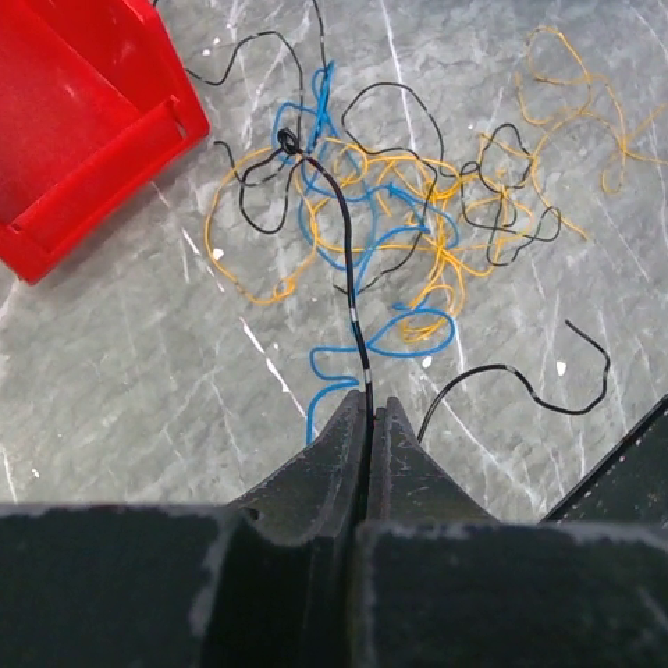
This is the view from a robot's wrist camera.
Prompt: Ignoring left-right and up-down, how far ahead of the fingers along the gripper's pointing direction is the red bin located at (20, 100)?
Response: The red bin lies ahead of the gripper tips, along the gripper axis, by 203 millimetres.

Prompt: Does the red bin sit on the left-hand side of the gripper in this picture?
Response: yes

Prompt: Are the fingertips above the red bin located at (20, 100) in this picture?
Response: No.

